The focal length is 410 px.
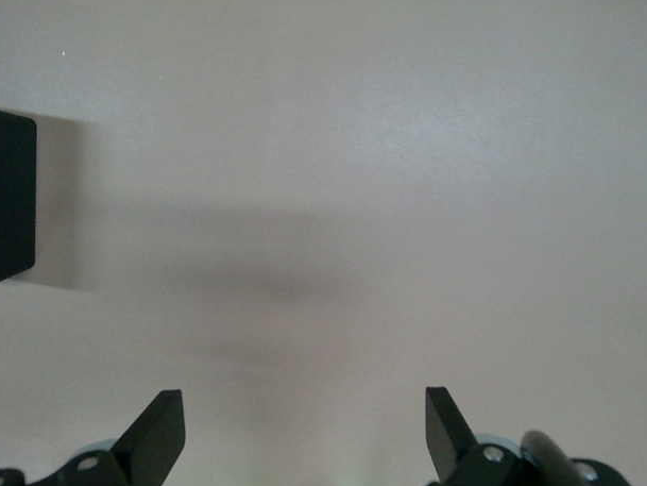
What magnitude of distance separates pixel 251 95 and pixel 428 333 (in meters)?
0.424

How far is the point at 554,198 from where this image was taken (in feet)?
1.830

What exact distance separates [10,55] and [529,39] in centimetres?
70.9

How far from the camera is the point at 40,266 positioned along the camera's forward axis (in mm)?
633

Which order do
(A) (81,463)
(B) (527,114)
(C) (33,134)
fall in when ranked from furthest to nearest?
1. (C) (33,134)
2. (B) (527,114)
3. (A) (81,463)

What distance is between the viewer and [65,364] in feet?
2.166

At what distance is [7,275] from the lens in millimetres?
573

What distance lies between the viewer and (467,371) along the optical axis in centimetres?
61.0

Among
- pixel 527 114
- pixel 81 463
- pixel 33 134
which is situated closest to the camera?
pixel 81 463

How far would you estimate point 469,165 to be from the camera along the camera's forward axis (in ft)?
1.835

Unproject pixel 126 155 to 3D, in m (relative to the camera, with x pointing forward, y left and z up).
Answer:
(0.594, 0.282, 0.125)

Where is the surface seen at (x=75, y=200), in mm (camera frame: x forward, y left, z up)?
(611, 366, 63)

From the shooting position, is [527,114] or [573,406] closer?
[527,114]

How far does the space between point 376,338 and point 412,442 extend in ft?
0.602

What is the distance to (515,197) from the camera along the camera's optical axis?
0.562m

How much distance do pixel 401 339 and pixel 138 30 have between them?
57.1cm

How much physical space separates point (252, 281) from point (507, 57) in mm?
465

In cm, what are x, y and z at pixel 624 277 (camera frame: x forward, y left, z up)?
(56.9, -42.6, -4.8)

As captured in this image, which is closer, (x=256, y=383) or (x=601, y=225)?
(x=601, y=225)

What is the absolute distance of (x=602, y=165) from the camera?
54.5 centimetres

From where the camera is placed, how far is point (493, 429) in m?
0.623

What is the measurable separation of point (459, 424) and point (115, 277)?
622 mm
